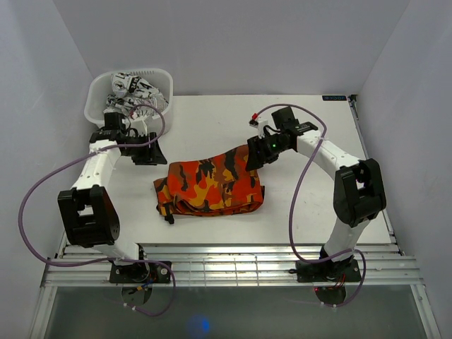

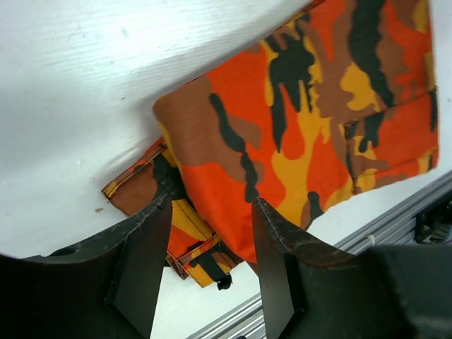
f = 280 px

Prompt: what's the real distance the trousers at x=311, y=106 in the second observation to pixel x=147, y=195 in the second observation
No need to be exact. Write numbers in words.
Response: nineteen centimetres

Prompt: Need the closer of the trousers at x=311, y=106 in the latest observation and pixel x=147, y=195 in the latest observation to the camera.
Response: pixel x=147, y=195 in the latest observation

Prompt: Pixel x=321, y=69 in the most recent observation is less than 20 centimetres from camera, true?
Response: no

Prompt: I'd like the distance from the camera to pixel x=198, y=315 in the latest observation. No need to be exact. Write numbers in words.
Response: thirty-five centimetres

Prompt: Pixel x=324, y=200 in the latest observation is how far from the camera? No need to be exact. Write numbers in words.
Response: thirty-three centimetres

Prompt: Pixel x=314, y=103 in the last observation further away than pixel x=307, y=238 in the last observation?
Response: yes

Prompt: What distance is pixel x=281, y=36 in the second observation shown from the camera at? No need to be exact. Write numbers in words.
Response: twenty-five centimetres

